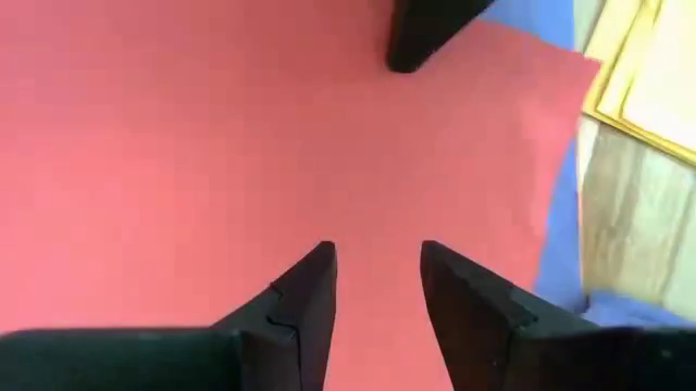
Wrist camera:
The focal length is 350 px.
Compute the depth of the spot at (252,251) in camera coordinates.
Close to 0.152 m.

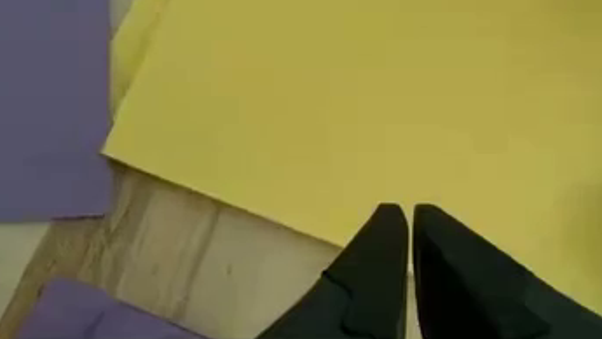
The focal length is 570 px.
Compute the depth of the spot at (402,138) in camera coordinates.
Close to 0.293 m.

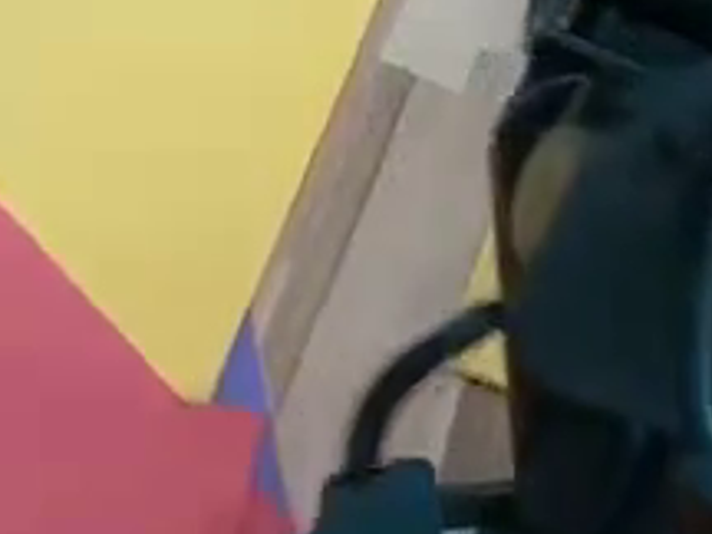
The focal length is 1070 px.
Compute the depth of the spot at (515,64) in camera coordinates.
Close to 0.539 m.

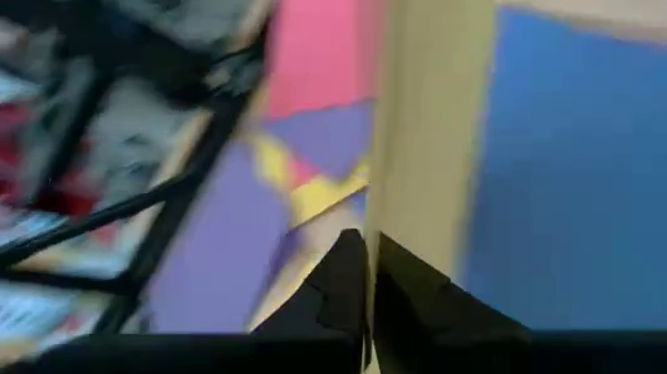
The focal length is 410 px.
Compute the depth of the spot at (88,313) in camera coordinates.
Close to 0.692 m.

